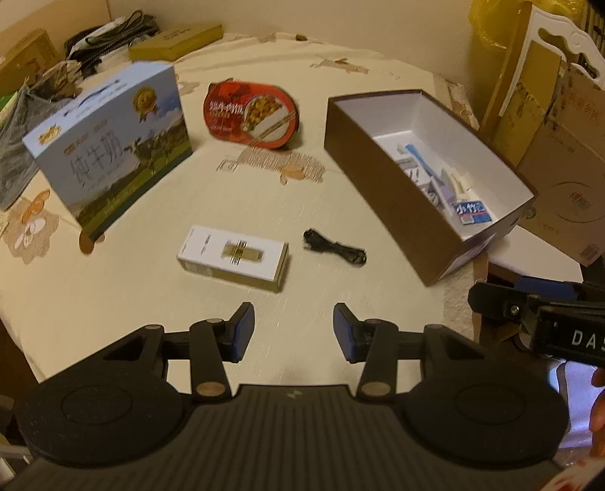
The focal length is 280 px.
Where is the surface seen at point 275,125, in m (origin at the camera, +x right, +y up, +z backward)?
(-0.036, 0.221, -0.514)

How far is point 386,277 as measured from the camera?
39.5cm

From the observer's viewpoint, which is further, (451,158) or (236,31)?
(236,31)

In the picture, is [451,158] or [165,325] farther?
[451,158]

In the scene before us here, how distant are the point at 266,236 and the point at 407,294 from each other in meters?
0.229

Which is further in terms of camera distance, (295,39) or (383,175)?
(295,39)

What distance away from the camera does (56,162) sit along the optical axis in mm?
285

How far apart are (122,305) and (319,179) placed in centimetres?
39.3

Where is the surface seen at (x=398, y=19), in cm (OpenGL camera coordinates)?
(39.7, 83.8, -76.9)

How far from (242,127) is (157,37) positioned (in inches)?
38.89

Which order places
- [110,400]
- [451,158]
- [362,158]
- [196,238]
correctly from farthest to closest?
[451,158] > [362,158] > [196,238] > [110,400]

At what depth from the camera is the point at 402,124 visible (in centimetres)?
58.2

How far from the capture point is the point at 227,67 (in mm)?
822

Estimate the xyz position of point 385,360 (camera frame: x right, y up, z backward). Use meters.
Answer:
(0.027, -0.035, -0.074)

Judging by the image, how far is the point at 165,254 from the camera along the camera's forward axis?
1.335ft

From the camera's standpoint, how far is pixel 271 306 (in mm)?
367

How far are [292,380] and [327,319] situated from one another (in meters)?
0.092

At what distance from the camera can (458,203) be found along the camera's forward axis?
17.07 inches

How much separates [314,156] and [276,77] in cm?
41.2

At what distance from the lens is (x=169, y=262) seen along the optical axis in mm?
399

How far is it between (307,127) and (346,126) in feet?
0.586

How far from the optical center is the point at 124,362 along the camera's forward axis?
0.063 m

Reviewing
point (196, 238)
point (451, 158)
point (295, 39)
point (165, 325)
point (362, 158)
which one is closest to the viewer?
point (165, 325)
